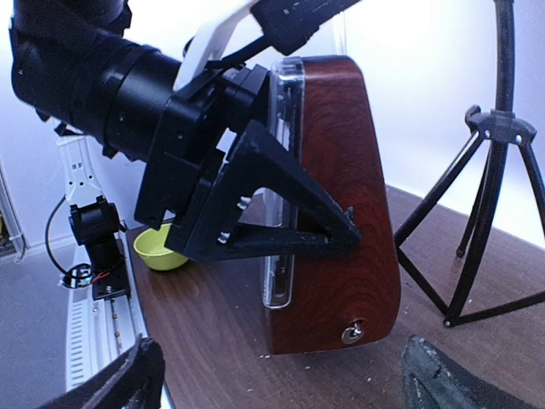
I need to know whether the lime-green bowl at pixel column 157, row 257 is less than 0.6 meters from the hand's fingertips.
Yes
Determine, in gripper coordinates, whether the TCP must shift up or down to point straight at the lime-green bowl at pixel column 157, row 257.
Down
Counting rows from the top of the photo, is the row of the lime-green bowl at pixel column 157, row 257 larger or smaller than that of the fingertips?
Smaller
